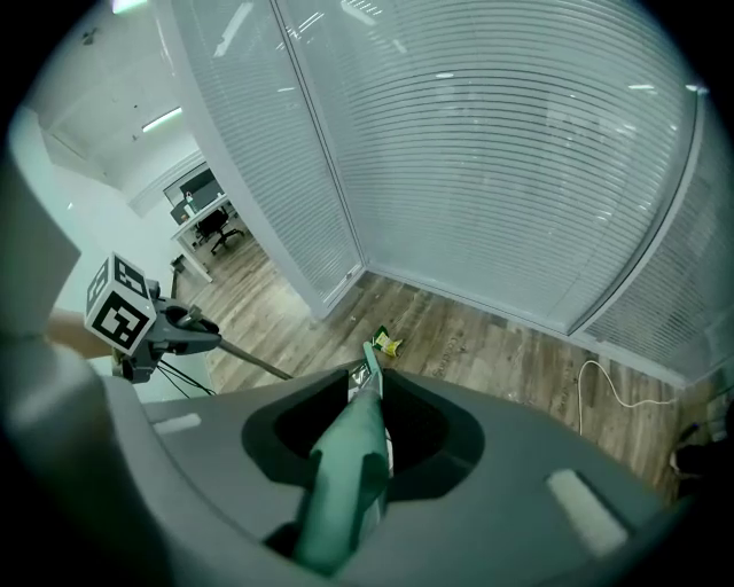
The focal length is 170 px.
<question>Give me the range from the camera to point <494, 349>.</question>
<answer>Around 66.3cm.</answer>
<question>Work out which of point <262, 359> and point <482, 383> is closer to the camera.</question>
<answer>Point <482, 383>.</answer>
<question>What depth does the camera see point <509, 374> at?</question>
<answer>Around 57.3cm.</answer>
<question>i need the depth for point <288, 365></question>
<answer>Around 85.6cm.</answer>
<question>Guess how far point <237, 259> is from the lens.</question>
<answer>Around 193.9cm.</answer>
<question>How far away does point <231, 281> sit from the point where this was shot?</question>
<answer>Around 162.5cm.</answer>
